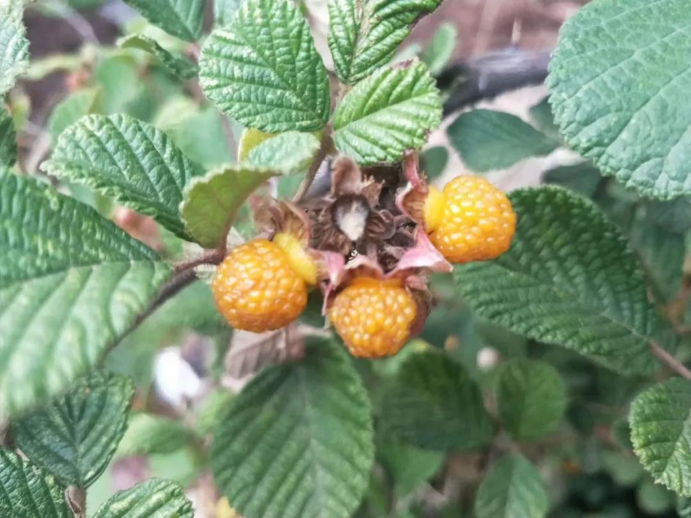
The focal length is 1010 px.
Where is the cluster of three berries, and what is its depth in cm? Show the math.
Position in the image: (363, 300)
Opposite edges: (222, 314), (515, 223)
Apparent size = sqrt((515 - 222)**2 + (314 - 223)**2) = 307 px
True size ~ 3.5 cm
Depth = focal length * true size / apparent size = 1010 * 3.5 / 307 = 11.5 cm
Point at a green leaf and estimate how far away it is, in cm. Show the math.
Position in the image: (569, 284)
Opposite edges: (515, 242), (658, 364)
Apparent size = sqrt((658 - 515)**2 + (364 - 242)**2) = 188 px
True size ~ 2.7 cm
Depth = focal length * true size / apparent size = 1010 * 2.7 / 188 = 14.5 cm
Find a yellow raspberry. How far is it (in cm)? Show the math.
Position in the image: (259, 287)
Opposite edges: (225, 258), (295, 318)
Apparent size = sqrt((295 - 225)**2 + (318 - 258)**2) = 92 px
True size ~ 1.1 cm
Depth = focal length * true size / apparent size = 1010 * 1.1 / 92 = 12.1 cm
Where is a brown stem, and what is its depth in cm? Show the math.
Position in the image: (313, 166)
Opposite edges: (298, 201), (329, 128)
Apparent size = sqrt((329 - 298)**2 + (201 - 128)**2) = 79 px
True size ~ 1.0 cm
Depth = focal length * true size / apparent size = 1010 * 1.0 / 79 = 12.8 cm
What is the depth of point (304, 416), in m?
0.155
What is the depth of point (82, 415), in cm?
14.0
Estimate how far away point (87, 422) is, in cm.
13.9
